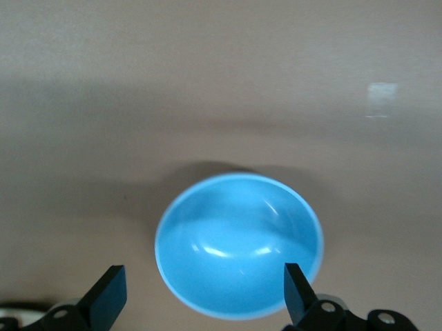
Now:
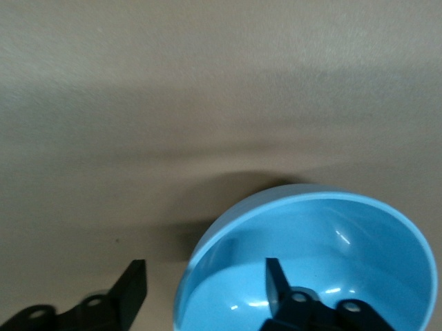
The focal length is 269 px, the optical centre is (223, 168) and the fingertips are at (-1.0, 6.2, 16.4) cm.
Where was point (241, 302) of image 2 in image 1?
[201, 247]
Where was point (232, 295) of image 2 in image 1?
[196, 240]
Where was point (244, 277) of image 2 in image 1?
[206, 229]
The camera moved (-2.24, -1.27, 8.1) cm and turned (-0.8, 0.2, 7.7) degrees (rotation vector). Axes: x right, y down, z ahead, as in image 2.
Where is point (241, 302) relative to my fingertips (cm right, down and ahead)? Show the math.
Same point in image 1: (201, 247)
Lens distortion: small
Corrected for the turn = (201, 247) rotated by (0.8, -0.2, -7.7) degrees = (211, 245)
Parallax in y = 245 − 302 = -57 px
Pixels from centre = 245 − 168 = 77 px
Depth = (focal length × move down − pixels from centre × move ahead) ÷ parallax = (269 × (-1.27) − 77 × 8.1) ÷ (-57) = (-341.63 − 623.7) ÷ (-57) = -965.33 ÷ (-57) = 16.9 cm
Right of the camera = (x − centre x) × depth ÷ focal length = (241 − 223) × 16.9 ÷ 269 = 1.1 cm
Down from the camera = (y − centre y) × depth ÷ focal length = (302 − 168) × 16.9 ÷ 269 = 8.4 cm
From the fingertips = (right, down, depth) − fingertips = (1.1, 8.4, 16.9) − (-1.0, 6.2, 16.4) = (2.1, 2.2, 0.5) cm
Between the fingers? no
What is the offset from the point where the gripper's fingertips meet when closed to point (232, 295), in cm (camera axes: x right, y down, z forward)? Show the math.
Same point in image 1: (196, 240)
Lens distortion: small
Corrected for the turn = (196, 240) rotated by (0.8, -0.2, -7.7) degrees = (205, 239)
Parallax in y = 239 − 295 = -56 px
Pixels from centre = 239 − 168 = 71 px
Depth = (focal length × move down − pixels from centre × move ahead) ÷ parallax = (269 × (-1.27) − 71 × 8.1) ÷ (-56) = (-341.63 − 575.1) ÷ (-56) = -916.73 ÷ (-56) = 16.4 cm
Right of the camera = (x − centre x) × depth ÷ focal length = (232 − 223) × 16.4 ÷ 269 = 0.5 cm
Down from the camera = (y − centre y) × depth ÷ focal length = (295 − 168) × 16.4 ÷ 269 = 7.7 cm
From the fingertips = (right, down, depth) − fingertips = (0.5, 7.7, 16.4) − (-1.0, 6.2, 16.4) = (1.5, 1.5, 0.0) cm
Between the fingers? maybe
